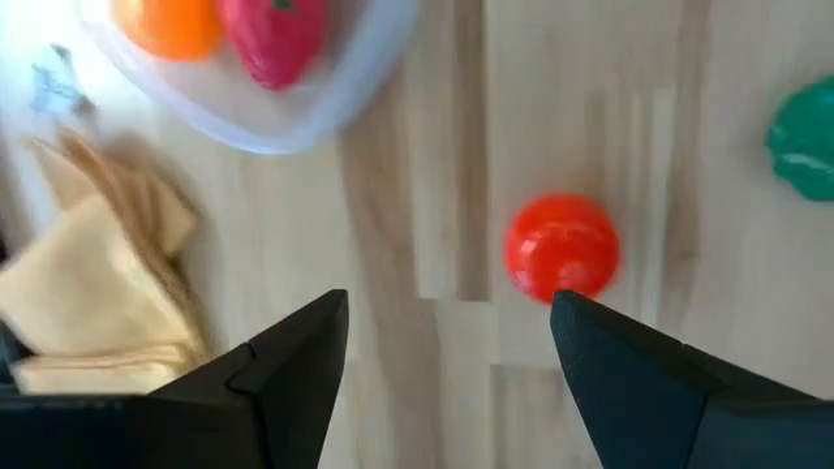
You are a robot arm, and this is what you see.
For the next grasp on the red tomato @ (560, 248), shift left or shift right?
Should be right.

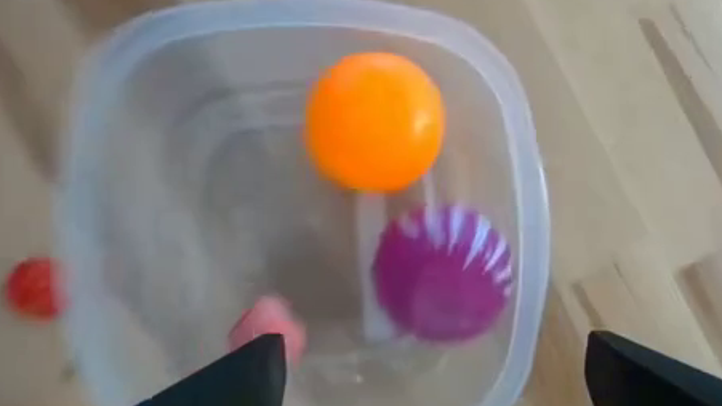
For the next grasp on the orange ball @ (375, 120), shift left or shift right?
Should be left.

